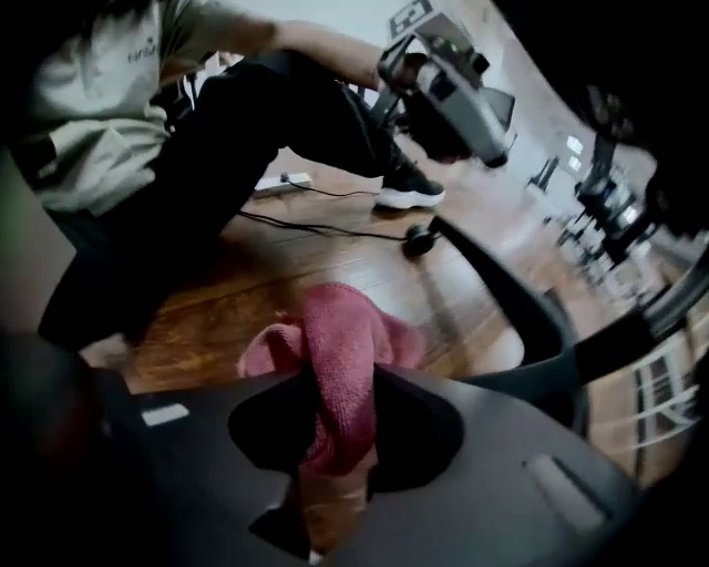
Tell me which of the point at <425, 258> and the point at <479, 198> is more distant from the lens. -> The point at <479, 198>.
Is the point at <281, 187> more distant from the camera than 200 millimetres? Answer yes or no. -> Yes.
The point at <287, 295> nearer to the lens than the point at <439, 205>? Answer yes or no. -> Yes.
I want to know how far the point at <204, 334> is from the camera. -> 206 millimetres.
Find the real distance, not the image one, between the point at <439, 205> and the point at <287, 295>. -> 616 millimetres.
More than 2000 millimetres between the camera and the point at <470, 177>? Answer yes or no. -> No.
